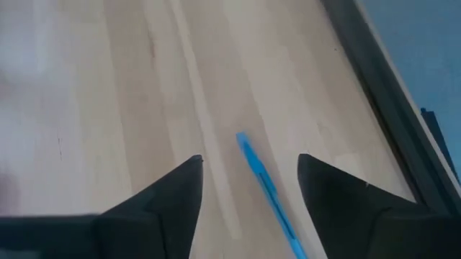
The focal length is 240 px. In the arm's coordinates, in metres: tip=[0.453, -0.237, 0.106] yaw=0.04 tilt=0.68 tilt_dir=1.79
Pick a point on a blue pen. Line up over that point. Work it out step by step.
Blue pen: pixel (268, 193)
Where the gripper would land: (258, 186)
Error right in the image ≈ 0.009 m
Error up in the image ≈ -0.006 m
Image right, in the arm's axes = (cos(yaw), sin(yaw)) = (cos(0.04), sin(0.04)) = (0.999, 0.040)
Image up, in the arm's axes = (-sin(yaw), cos(yaw)) = (-0.040, 0.999)
Move = error right * image right + error up * image up = 0.009 * (0.999, 0.040) + (-0.006) * (-0.040, 0.999) = (0.009, -0.006) m
Target = tip + move = (0.453, -0.237) + (0.009, -0.006) = (0.462, -0.243) m
Distance to move = sqrt(0.009^2 + (-0.006)^2) = 0.011 m
Already lined up (within 0.02 m)? 0.011 < 0.02, so yes
